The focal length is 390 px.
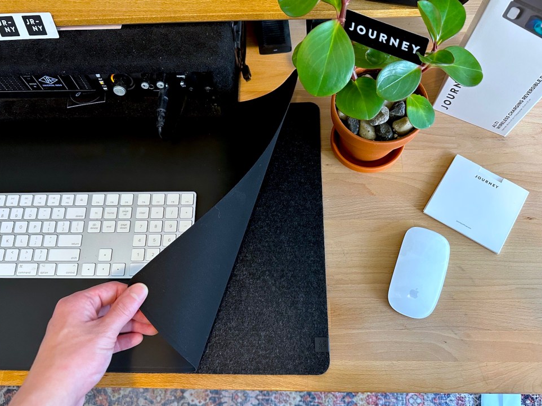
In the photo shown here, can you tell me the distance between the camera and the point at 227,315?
55 cm

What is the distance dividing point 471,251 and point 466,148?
17 cm

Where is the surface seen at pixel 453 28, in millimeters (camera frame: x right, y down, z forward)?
(200, -191, 425)

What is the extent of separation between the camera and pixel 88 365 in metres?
0.47

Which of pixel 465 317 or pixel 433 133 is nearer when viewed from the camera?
pixel 465 317

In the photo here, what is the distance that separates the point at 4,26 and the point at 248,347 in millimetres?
547

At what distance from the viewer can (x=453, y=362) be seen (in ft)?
1.71

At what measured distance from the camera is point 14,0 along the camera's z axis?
511 millimetres

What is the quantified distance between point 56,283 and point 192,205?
0.23 meters

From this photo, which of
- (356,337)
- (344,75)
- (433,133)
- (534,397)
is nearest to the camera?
(344,75)

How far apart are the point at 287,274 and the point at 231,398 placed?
72 cm

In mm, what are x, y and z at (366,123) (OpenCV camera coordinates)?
(130, -108, 529)

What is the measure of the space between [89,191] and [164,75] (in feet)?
0.71

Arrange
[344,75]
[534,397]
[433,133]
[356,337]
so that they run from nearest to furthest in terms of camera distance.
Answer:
[344,75] < [356,337] < [433,133] < [534,397]

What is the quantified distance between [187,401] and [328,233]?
2.65 ft

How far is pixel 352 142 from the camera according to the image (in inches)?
21.4

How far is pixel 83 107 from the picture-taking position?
0.65 meters

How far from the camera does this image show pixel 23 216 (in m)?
0.59

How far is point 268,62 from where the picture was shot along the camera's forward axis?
69 centimetres

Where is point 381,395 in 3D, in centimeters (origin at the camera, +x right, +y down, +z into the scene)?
(32, 55, 111)

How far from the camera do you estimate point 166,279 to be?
1.65 feet

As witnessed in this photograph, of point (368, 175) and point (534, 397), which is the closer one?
point (368, 175)
